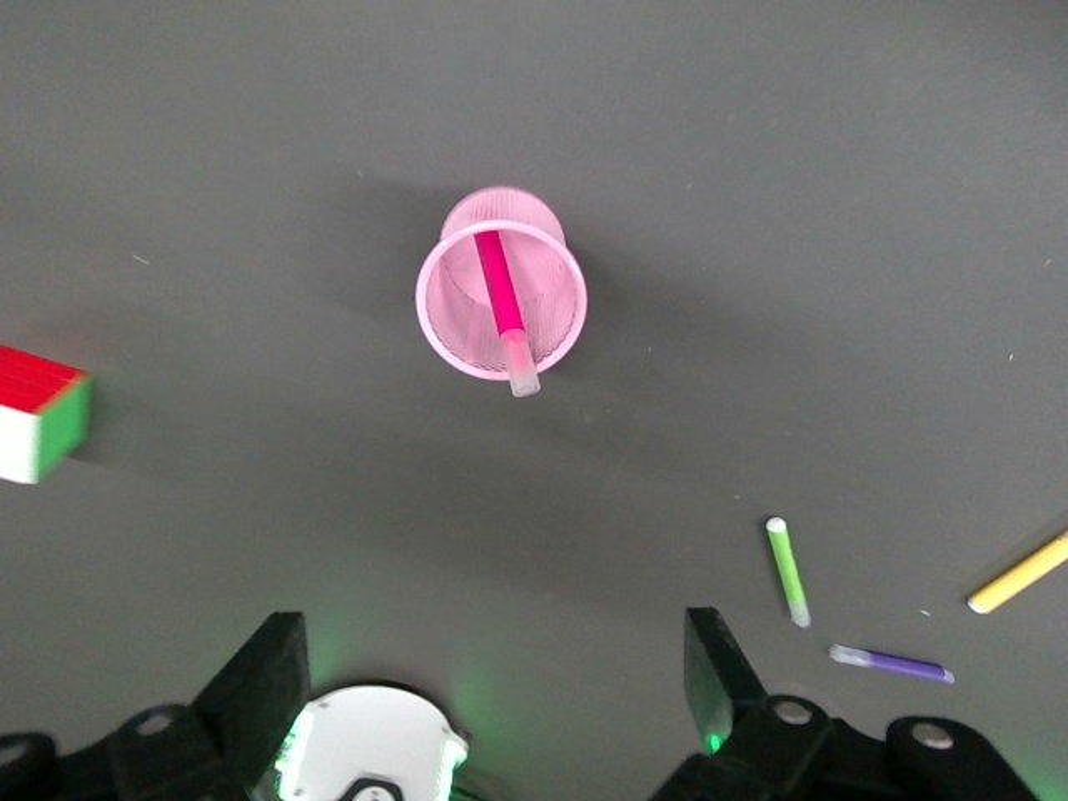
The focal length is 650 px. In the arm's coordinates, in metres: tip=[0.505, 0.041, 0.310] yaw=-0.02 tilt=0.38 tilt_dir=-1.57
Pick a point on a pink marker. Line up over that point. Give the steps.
Pink marker: pixel (524, 382)
Going straight down, the gripper lands at: (513, 364)
Error right in the picture ≈ 0.006 m
Error up in the picture ≈ -0.009 m
Picture right, in the arm's axes = (cos(yaw), sin(yaw)) = (cos(-0.02), sin(-0.02)) = (1.000, -0.020)
Picture up, in the arm's axes = (-sin(yaw), cos(yaw)) = (0.020, 1.000)
Move = error right · picture right + error up · picture up = 0.006 · (1.000, -0.020) + (-0.009) · (0.020, 1.000) = (0.006, -0.009) m
Target = tip + move = (0.505, 0.041) + (0.006, -0.009) = (0.511, 0.032) m
Length of the move = √(0.006² + (-0.009)²) = 0.011 m
Lined up before moving (within 0.02 m)? 0.011 < 0.02, so yes
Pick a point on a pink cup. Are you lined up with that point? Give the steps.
Pink cup: pixel (454, 307)
Going straight down, the gripper lands at: (513, 364)
Error right in the picture ≈ -0.037 m
Error up in the picture ≈ 0.006 m
Picture right, in the arm's axes = (cos(yaw), sin(yaw)) = (cos(-0.02), sin(-0.02)) = (1.000, -0.020)
Picture up, in the arm's axes = (-sin(yaw), cos(yaw)) = (0.020, 1.000)
Move = error right · picture right + error up · picture up = -0.037 · (1.000, -0.020) + 0.006 · (0.020, 1.000) = (-0.037, 0.007) m
Target = tip + move = (0.505, 0.041) + (-0.037, 0.007) = (0.468, 0.048) m
Length of the move = √((-0.037)² + 0.007²) = 0.038 m
Lined up (within 0.02 m)? 0.038 ≥ 0.02, so no
